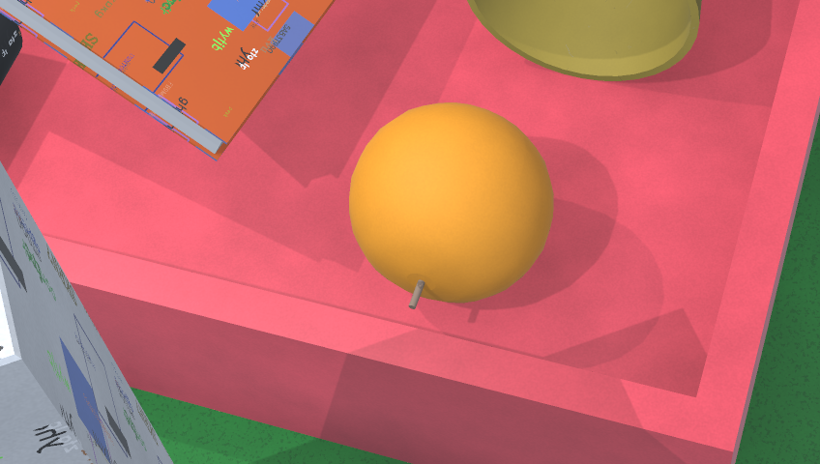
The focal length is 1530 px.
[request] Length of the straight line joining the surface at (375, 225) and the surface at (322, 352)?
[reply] ~5.8 cm
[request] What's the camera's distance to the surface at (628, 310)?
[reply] 54.1 cm, roughly.
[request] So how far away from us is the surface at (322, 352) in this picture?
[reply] Close to 46.8 cm.
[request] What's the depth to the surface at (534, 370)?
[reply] Approximately 45.2 cm.
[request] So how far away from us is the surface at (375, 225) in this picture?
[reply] 50.8 cm.
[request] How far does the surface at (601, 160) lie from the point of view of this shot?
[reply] Its depth is about 57.7 cm.
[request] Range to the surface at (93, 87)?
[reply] Roughly 62.1 cm.
